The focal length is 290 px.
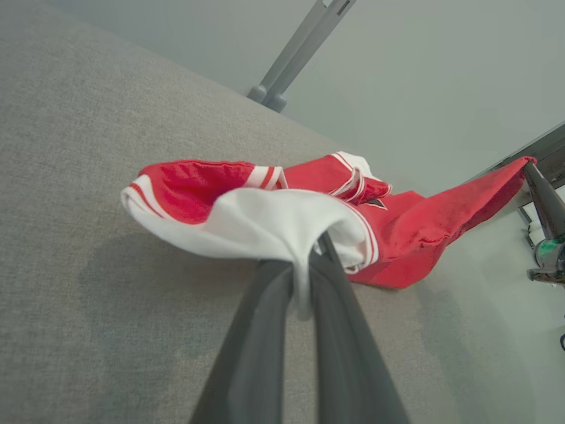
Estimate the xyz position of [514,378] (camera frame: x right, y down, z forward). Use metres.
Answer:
(0.380, 0.273, 0.448)

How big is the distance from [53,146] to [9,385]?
0.14 metres

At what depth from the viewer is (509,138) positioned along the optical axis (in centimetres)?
103.3

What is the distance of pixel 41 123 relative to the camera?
198 mm

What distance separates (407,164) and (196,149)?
0.99 metres

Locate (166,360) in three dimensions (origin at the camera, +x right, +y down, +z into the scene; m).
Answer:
(-0.069, 0.089, 0.174)

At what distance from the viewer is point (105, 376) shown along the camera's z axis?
154 mm

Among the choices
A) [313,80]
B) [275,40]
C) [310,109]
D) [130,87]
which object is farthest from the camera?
[310,109]

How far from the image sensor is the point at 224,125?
319mm

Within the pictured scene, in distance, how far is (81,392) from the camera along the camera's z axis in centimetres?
14.5

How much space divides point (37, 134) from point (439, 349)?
0.45m

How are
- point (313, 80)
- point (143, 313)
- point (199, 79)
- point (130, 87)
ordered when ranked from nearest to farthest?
point (143, 313)
point (130, 87)
point (199, 79)
point (313, 80)

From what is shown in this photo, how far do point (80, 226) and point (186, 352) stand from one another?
103mm

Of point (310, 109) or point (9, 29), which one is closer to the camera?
point (9, 29)

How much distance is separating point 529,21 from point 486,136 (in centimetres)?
41.9

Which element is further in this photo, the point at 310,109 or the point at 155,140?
the point at 310,109

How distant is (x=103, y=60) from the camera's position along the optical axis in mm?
269

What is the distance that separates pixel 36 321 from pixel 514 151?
1.46 metres

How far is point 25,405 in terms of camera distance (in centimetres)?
13.1

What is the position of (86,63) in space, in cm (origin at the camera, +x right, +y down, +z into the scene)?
(-17.8, -13.4, 25.3)

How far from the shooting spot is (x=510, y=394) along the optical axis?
41.7 cm

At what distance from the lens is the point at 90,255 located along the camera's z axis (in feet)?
0.58

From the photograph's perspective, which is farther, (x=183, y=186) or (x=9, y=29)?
(x=9, y=29)
